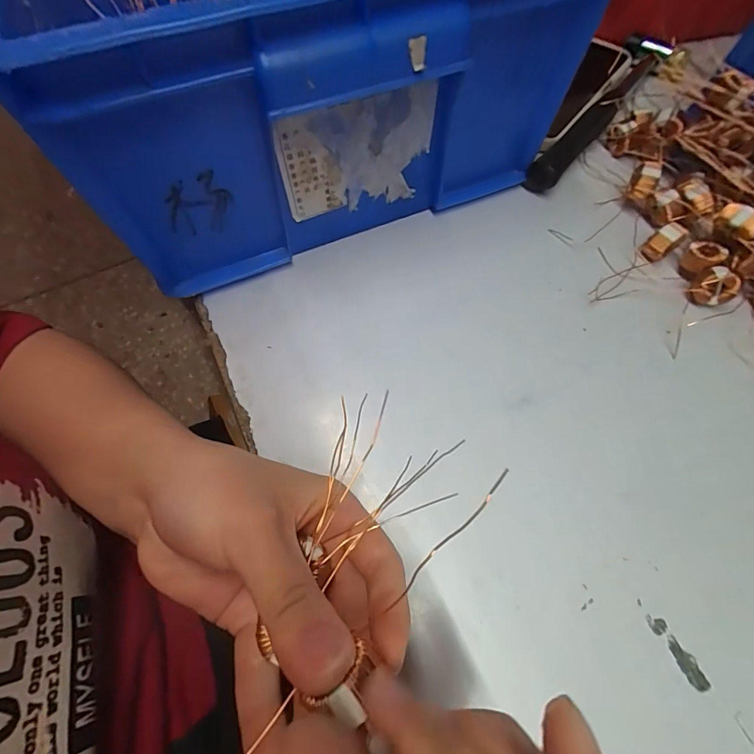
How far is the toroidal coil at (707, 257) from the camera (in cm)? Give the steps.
Edges: (678, 272), (727, 249)
True size ≈ 3.7 cm
Size in pixels = √((727 − 678)² + (272 − 249)²) = 54 px
Focal length ≈ 390 px
Depth = focal length × true size / size in pixels = 390 × 3.7 / 54 = 26.7 cm
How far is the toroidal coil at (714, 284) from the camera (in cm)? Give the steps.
Edges: (688, 286), (741, 286)
True size ≈ 3.5 cm
Size in pixels = 741 − 688 = 53 px
Depth = focal length × true size / size in pixels = 390 × 3.5 / 53 = 25.8 cm
